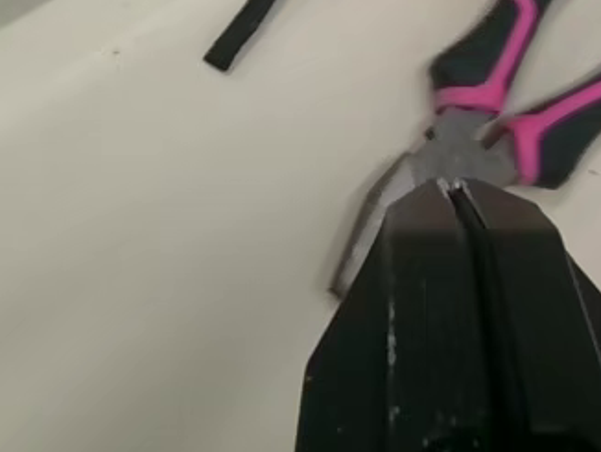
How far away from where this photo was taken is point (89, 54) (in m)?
0.195

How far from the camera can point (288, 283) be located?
191mm

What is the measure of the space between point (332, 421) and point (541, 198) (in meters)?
0.154

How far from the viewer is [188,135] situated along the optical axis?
0.639 feet

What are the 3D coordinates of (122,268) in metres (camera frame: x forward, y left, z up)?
(0.188, 0.043, -0.010)

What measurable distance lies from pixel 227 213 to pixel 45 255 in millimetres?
45

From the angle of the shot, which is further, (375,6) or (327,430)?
(375,6)

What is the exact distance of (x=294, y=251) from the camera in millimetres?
193

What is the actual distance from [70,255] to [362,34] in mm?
97

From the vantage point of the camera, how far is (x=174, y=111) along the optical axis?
0.641ft

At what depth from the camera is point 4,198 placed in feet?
0.619

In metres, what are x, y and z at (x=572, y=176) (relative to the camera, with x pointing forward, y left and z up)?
(0.201, -0.078, 0.014)

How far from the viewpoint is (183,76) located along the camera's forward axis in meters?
0.197

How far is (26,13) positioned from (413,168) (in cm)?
10.9

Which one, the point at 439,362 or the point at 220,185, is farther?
the point at 220,185

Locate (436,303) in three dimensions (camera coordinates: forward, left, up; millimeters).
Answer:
(67, -13, -7)

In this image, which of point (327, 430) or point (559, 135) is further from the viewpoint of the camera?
point (559, 135)

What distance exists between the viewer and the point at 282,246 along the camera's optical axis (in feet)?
0.632

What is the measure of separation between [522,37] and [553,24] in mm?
20

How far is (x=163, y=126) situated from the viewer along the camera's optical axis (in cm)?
19.5

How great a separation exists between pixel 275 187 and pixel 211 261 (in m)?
0.025
